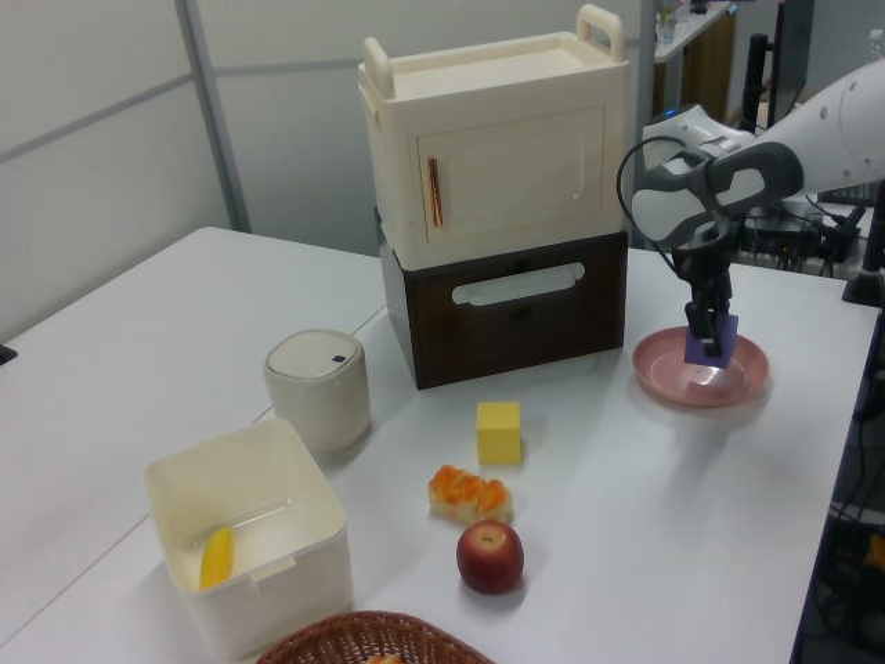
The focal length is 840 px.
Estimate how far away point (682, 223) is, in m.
0.980
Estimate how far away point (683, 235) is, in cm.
99.7
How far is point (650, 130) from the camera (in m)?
1.085
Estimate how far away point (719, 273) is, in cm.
115.6
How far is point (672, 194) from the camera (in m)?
0.969
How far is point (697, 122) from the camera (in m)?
1.054
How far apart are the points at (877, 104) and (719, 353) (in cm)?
52.4
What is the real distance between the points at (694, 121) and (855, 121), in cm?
30.5
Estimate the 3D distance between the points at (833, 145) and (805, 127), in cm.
3.4
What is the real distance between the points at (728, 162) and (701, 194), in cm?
5.4
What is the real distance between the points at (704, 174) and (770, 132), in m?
0.087
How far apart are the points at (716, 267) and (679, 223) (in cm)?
20.1
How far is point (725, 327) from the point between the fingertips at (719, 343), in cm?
3.2
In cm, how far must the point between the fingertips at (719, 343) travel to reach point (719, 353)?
3.6
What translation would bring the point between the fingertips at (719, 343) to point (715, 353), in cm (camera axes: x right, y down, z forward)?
-1.8, 1.3, -3.6
